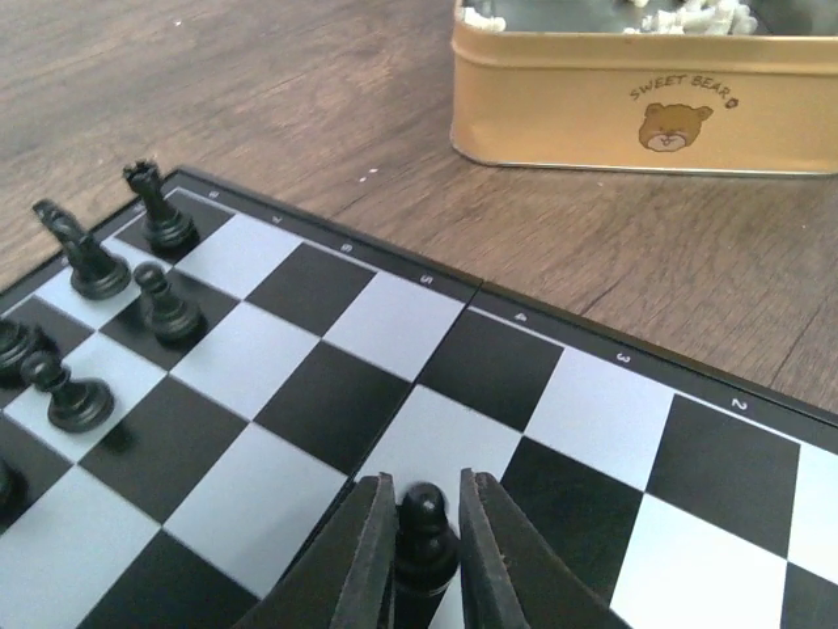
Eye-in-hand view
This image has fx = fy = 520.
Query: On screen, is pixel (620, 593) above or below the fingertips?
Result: Pixel (620, 593) appears below the fingertips in the frame.
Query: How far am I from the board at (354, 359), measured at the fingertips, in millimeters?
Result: Close to 62mm.
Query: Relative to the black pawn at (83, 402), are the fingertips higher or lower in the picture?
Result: The fingertips are lower in the picture.
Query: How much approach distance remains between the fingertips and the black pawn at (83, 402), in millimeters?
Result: Estimated 40mm.
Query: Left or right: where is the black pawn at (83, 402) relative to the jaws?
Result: My answer: left.
